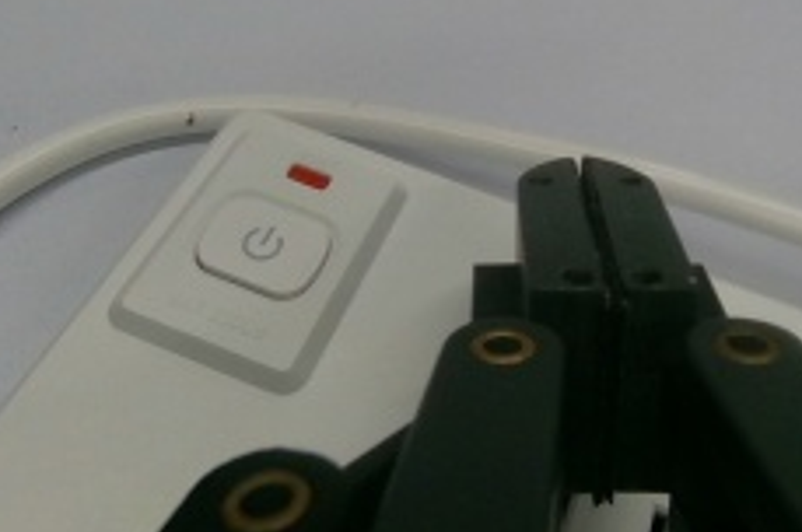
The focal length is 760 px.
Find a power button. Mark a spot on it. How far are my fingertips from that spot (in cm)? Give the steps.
Where the fingertips would meet: pixel (566, 232), depth ≈ 11.4 cm
Power button: pixel (267, 243), depth ≈ 11.1 cm
Forward = object depth − fingertip depth = 11.1 − 11.4 = -0.3 cm
Right of the fingertips ≈ -4.4 cm
Down from the fingertips ≈ 0.1 cm
Total distance = √(forward² + right² + down²) = √((-0.3)² + (-4.4)² + 0.1²) = 4.4 cm
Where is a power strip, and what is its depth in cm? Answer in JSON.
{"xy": [250, 341], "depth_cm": 10.2}
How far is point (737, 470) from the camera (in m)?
0.061
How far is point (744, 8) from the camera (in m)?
0.202
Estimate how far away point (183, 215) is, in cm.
11.3
